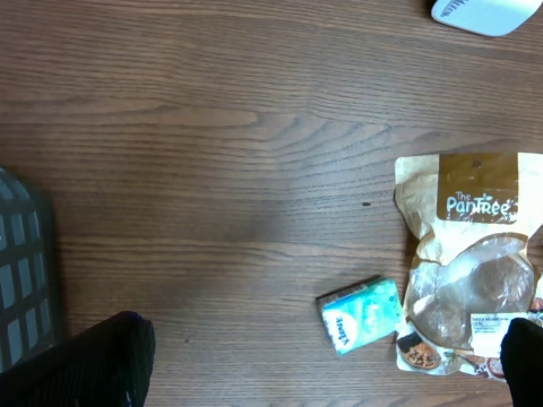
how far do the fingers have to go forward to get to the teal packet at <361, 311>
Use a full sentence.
The along-axis distance from the fingertips to the teal packet at <361, 311> works out to 7.7 inches.
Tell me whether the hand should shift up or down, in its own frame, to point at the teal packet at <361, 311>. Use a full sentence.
In the end effector's frame, pointing straight at the teal packet at <361, 311> requires the gripper to move down.
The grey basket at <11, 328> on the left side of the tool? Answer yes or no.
yes
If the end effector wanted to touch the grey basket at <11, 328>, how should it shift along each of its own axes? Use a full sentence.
The fingertips will meet the grey basket at <11, 328> after a gripper-frame move of 7.9 inches left, 4.0 inches down and 4.0 inches forward.
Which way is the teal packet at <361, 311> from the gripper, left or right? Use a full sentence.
With respect to the fingers, the teal packet at <361, 311> is located on the right.
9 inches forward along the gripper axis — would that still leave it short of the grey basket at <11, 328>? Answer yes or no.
no
